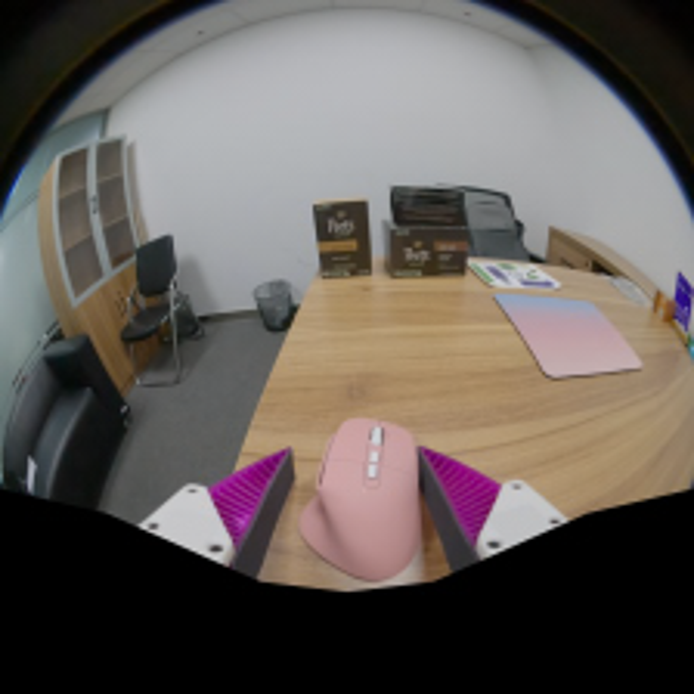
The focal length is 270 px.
Query: Could you estimate how far the point at (206, 491) is from the camera? Tell me briefly.
Result: It's roughly 3.6 inches from the lens.
Query: The point at (240, 274) and the point at (311, 212): distance? Tell me briefly.
Result: About 27.2 inches.
Query: Depth estimate for the point at (568, 429), please. Tell me briefly.
Result: I'd say 7.5 inches.
